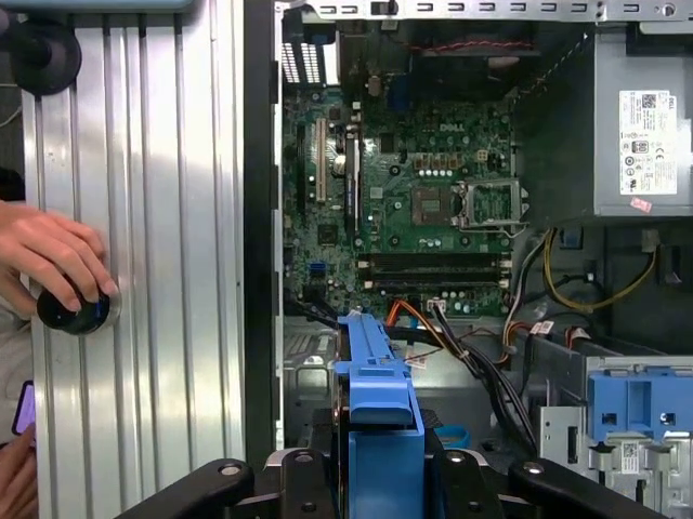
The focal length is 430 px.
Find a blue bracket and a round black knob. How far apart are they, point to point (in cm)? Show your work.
Blue bracket: at (386, 433), depth ~ 12.2 cm
Round black knob: at (92, 316), depth ~ 44.2 cm
Gap across the image ~ 27.3 cm
Depth gap = 44.2 - 12.2 = 32.0 cm
Total distance = sqrt(gap across the image**2 + depth gap**2) = sqrt(27.3**2 + 32.0**2) = 42.1 cm
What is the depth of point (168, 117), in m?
0.477
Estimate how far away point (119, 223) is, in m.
0.477
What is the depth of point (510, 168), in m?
0.455
